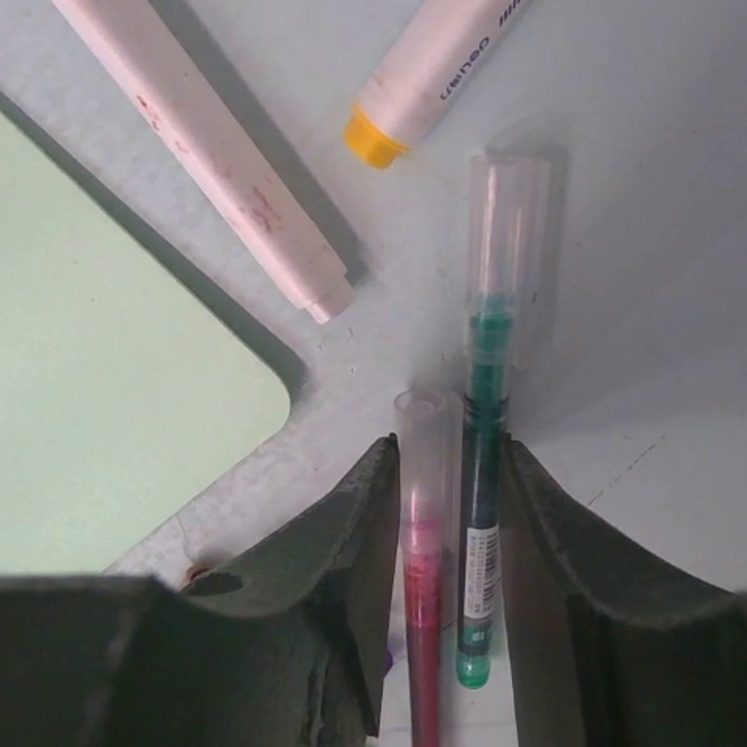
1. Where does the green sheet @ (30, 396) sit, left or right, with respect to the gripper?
Compared with the jaws, the green sheet @ (30, 396) is off to the left.
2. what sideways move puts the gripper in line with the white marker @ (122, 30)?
The lateral move that lines the hand up with the white marker @ (122, 30) is 52 mm to the left.
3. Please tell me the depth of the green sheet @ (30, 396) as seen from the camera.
The green sheet @ (30, 396) appears at a camera distance of 149 mm.
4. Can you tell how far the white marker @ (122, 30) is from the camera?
The estimated depth of the white marker @ (122, 30) from the camera is 107 mm.
